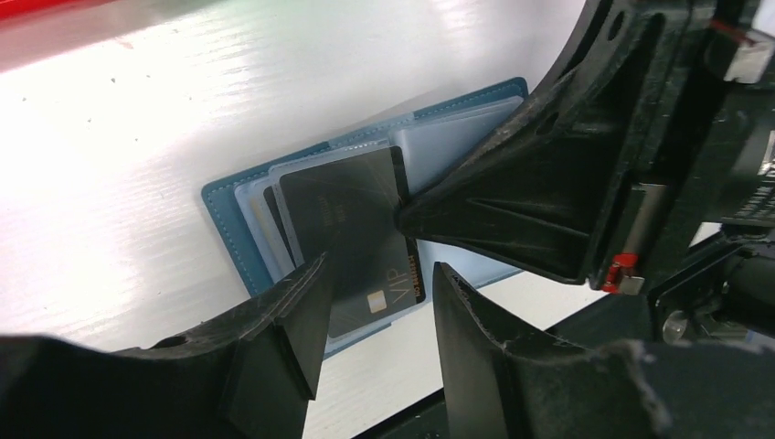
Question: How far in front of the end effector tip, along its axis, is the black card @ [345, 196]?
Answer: 0.037m

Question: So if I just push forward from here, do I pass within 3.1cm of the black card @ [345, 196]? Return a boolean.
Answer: true

